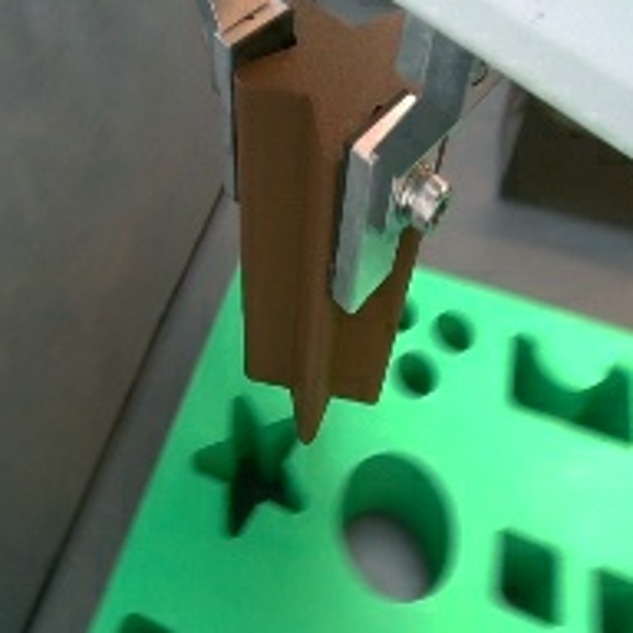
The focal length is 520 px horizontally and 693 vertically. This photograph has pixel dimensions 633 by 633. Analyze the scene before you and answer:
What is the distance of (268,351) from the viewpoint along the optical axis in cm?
18.5

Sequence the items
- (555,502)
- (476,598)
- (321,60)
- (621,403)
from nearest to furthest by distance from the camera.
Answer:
(321,60) → (476,598) → (555,502) → (621,403)

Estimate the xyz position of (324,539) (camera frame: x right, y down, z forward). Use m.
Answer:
(0.003, 0.074, 0.229)

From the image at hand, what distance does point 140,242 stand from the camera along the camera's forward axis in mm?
336

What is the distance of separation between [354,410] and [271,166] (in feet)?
0.463

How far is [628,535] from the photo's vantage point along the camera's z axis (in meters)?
0.237

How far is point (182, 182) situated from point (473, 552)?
26.6 cm

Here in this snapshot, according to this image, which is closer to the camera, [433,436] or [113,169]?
[433,436]

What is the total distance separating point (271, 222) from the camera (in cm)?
15.3

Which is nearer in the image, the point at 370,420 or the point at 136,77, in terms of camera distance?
the point at 370,420

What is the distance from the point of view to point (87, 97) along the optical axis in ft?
1.063

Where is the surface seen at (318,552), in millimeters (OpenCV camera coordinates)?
(0, 77, 226)

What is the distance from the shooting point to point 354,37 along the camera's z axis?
14.9cm

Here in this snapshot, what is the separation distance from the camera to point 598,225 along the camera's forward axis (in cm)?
40.8

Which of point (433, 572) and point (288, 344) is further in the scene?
point (433, 572)

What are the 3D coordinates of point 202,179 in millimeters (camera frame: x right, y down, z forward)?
(-87, -78, 389)

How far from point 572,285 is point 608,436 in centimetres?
10.9

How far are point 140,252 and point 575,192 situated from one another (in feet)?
1.041

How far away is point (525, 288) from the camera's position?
0.374 meters

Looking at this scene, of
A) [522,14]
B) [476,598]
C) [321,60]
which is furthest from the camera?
[476,598]

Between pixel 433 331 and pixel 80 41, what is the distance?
10.41 inches

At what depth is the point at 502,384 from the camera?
27.3cm

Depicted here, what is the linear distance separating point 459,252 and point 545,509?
0.179 m
